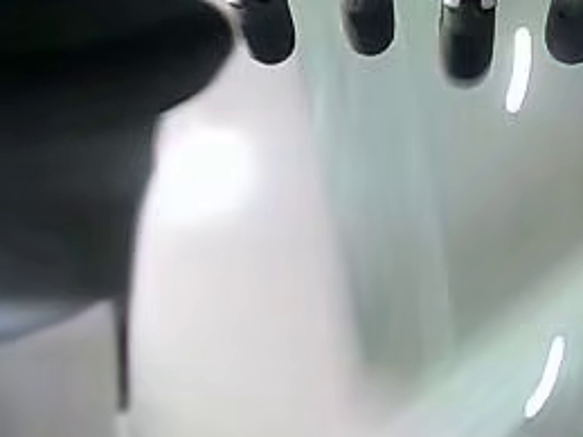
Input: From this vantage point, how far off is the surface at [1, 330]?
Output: 8.4 centimetres.
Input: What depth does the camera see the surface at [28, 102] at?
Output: 6.6 centimetres.
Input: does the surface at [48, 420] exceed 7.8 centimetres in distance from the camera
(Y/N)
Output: Y.
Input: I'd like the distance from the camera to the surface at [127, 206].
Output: 7.9 centimetres.
